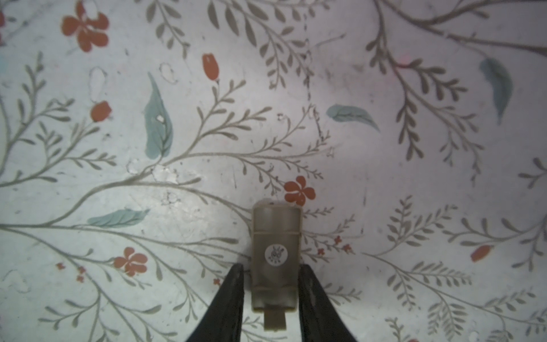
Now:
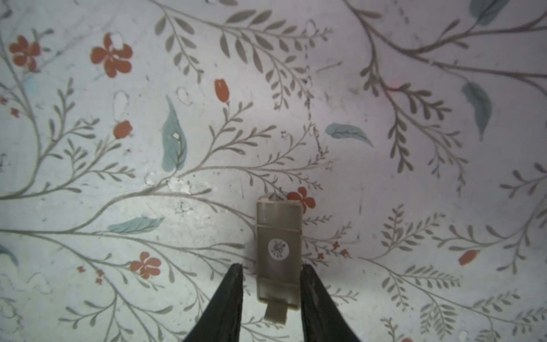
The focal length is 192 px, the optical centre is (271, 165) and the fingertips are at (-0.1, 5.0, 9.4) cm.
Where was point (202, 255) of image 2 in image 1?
[192, 251]
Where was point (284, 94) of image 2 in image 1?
[280, 71]
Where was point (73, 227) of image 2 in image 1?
[49, 220]
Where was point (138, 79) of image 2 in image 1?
[116, 53]
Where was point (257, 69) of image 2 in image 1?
[250, 42]
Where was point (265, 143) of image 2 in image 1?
[259, 127]
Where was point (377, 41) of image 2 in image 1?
[385, 10]
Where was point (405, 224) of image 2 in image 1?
[413, 217]
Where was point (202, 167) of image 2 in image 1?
[190, 154]
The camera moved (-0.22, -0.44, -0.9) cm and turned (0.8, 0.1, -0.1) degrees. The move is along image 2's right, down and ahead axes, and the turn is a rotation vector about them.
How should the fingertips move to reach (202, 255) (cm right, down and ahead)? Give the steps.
Match in image 1: (192, 251)
Lens distortion: small
Corrected for the turn = (192, 251) rotated by (-0.8, -0.1, 0.1) degrees = (191, 254)
Disparity in x = 191 - 202 = -11 px
Pixels from centre = 191 - 271 = -80 px
Depth = (focal length * move right - pixels from centre * move ahead) / disparity = (192 * (-0.22) - (-80) * (-0.9)) / (-11) = (-42.24 - 72) / (-11) = -114.24 / (-11) = 10.4 cm
Right of the camera: about -3.7 cm
Down from the camera: about 4.6 cm
Offset = (right, down, depth) - fingertips = (-3.7, 4.6, 10.4) - (-0.1, 5.0, 9.4) = (-3.6, -0.4, 1.0) cm
Is that point where the fingertips would close? maybe
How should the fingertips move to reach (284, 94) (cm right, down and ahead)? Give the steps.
Match in image 1: (280, 71)
Lens distortion: small
Corrected for the turn = (280, 71) rotated by (-0.8, -0.1, 0.1) degrees = (280, 74)
Disparity in y = 74 - 94 = -20 px
Pixels from centre = 74 - 165 = -91 px
Depth = (focal length * move down - pixels from centre * move ahead) / disparity = (192 * (-0.44) - (-91) * (-0.9)) / (-20) = (-84.48 - 81.9) / (-20) = -166.38 / (-20) = 8.3 cm
Right of the camera: about 0.6 cm
Down from the camera: about -2.9 cm
Offset = (right, down, depth) - fingertips = (0.6, -2.9, 8.3) - (-0.1, 5.0, 9.4) = (0.7, -7.9, -1.1) cm
Is that point where the fingertips would close? no
